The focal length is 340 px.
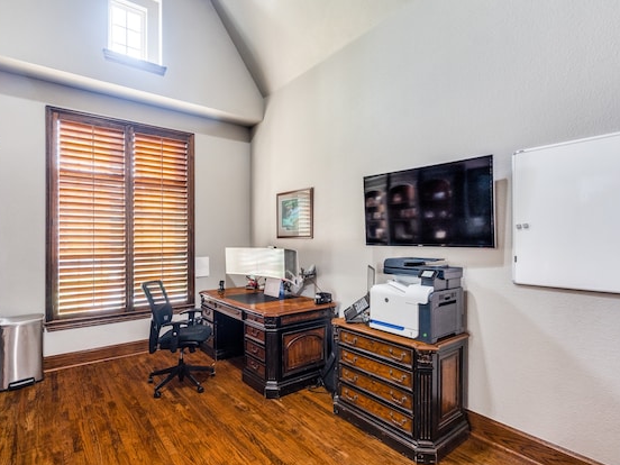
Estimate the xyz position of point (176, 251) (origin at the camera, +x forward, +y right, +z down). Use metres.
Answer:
(4.53, -1.78, 0.25)

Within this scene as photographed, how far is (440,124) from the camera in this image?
2.72 metres

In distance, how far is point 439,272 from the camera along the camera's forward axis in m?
2.34

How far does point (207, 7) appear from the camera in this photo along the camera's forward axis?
14.2 feet

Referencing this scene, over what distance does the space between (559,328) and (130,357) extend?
427 cm

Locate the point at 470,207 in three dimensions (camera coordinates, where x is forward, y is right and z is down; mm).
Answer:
(2457, 1148, -181)

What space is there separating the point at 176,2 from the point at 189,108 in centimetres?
122

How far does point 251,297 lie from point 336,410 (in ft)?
5.15

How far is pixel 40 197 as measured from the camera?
11.8 feet

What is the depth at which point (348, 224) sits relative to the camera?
11.5 feet

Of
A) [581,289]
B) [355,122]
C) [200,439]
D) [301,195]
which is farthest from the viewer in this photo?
[301,195]

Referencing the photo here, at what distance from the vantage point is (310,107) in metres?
3.97

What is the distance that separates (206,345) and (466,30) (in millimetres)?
4133

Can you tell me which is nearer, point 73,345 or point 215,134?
point 73,345

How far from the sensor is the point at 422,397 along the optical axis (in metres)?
2.21

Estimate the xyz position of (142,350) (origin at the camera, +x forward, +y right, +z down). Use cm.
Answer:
(420, -208, 147)

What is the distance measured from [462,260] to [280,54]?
3173 millimetres

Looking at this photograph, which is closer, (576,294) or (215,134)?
(576,294)

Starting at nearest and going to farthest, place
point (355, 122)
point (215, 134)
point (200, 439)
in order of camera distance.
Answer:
point (200, 439) → point (355, 122) → point (215, 134)

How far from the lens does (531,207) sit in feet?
7.19

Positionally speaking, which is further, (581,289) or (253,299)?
(253,299)

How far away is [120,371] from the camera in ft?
12.0

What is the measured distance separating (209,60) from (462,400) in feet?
15.1
